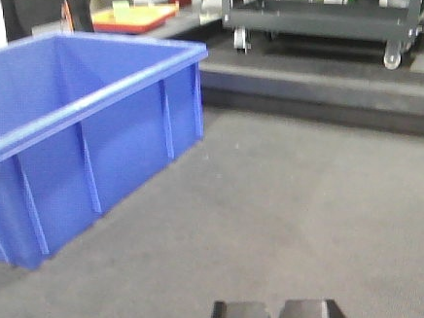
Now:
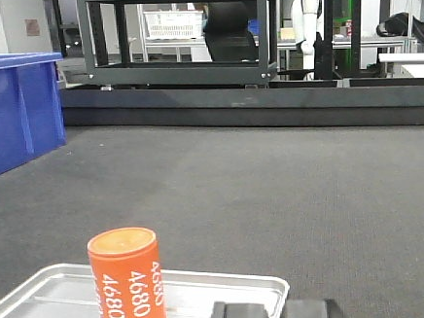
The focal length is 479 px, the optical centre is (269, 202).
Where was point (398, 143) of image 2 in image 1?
out of view
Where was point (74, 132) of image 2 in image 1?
[210, 117]
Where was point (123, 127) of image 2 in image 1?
[257, 117]
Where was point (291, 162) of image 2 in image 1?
out of view
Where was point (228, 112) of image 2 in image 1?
[371, 113]
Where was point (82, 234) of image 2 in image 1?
hidden
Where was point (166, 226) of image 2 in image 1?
hidden
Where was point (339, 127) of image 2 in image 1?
out of view
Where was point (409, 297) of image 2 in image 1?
out of view
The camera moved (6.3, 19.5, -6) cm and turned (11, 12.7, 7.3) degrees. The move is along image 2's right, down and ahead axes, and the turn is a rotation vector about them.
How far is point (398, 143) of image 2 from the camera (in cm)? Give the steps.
Match in image 1: out of view, so can't triangulate
Depth ~ 85.3 cm
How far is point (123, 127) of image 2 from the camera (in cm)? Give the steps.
Match in image 1: (257, 117)
Lens distortion: small
With the camera's turn undone = (257, 117) rotated by (-11, -12.7, -7.3) degrees = (144, 218)
Parallax in y = 218 - 127 = 91 px
Pixels from centre = 218 - 202 = 16 px
Depth = (focal length * move down - pixels from centre * move ahead) / parallax = (479 * 19.5 - 16 * (-6)) / 91 = (9340.5 - (-96)) / 91 = 9436.5 / 91 = 103.7 cm
